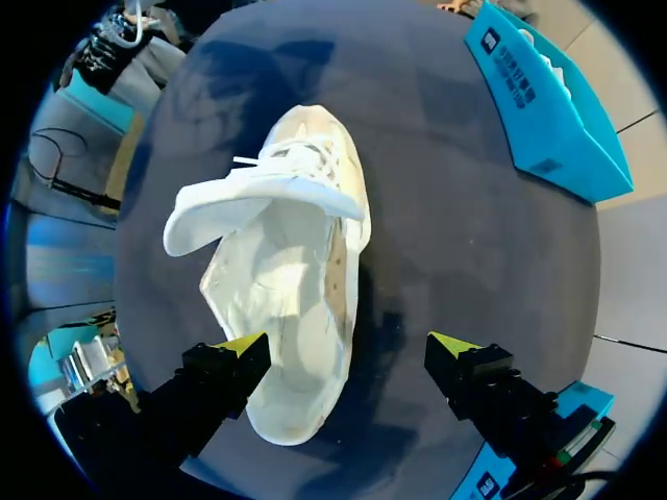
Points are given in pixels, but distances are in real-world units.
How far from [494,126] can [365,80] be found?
0.206 m

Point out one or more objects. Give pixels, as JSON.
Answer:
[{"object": "shoe", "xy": [297, 282]}, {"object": "teal box", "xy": [552, 116]}]

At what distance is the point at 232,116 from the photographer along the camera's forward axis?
0.746 ft

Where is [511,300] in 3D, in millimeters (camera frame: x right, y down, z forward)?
(212, 58, 225)

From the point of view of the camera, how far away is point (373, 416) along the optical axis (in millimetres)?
213

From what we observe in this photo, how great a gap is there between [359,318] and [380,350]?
4.4cm

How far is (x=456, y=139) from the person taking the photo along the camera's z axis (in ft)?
0.767

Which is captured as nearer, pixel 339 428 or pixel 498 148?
pixel 339 428

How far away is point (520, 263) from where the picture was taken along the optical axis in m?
0.227

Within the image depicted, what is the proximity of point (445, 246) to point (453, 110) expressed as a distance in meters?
0.202

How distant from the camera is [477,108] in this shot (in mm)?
239

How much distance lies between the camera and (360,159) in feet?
0.749

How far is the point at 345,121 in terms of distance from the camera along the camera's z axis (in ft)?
0.756

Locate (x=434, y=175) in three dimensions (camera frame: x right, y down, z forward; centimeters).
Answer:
(9.9, -9.4, 23.0)

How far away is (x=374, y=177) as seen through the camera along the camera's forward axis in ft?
0.747

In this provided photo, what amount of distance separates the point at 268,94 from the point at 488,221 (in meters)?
0.338
